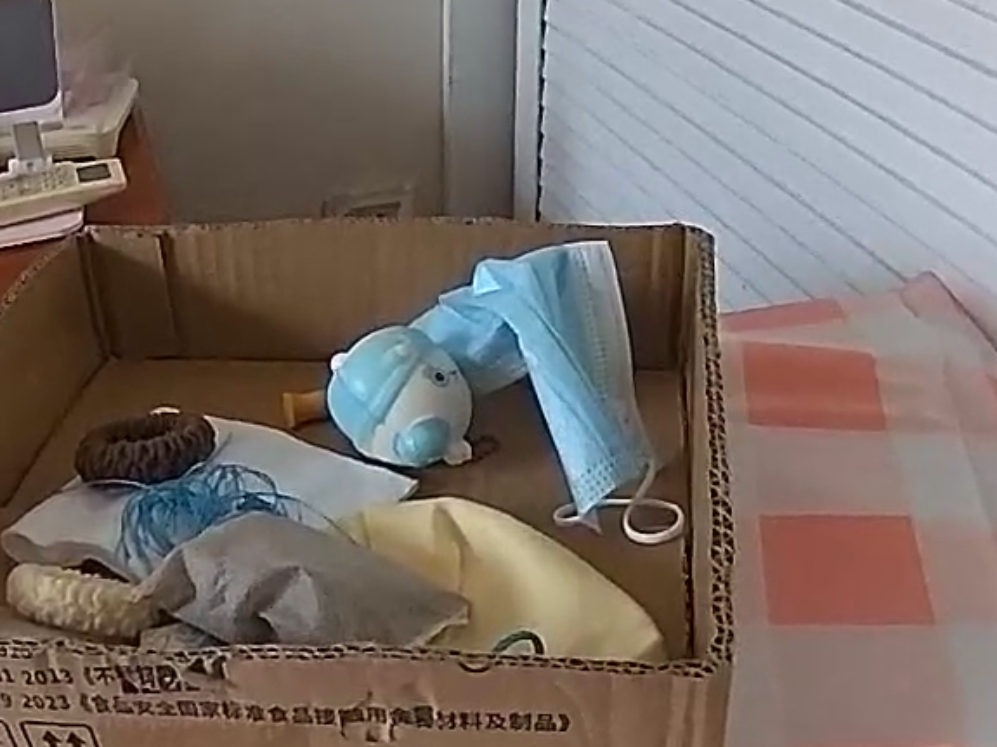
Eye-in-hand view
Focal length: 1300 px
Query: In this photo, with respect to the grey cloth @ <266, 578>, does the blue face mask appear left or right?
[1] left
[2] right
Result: [2]
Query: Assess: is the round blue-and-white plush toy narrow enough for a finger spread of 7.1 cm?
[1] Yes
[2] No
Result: [1]
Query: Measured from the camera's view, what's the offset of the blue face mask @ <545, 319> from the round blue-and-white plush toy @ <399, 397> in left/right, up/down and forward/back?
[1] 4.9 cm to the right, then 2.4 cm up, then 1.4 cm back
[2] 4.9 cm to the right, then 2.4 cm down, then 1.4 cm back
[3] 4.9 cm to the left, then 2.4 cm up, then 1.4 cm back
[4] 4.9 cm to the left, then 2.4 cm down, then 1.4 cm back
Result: [1]
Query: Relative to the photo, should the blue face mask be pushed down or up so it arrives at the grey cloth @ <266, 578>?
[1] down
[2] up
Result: [1]
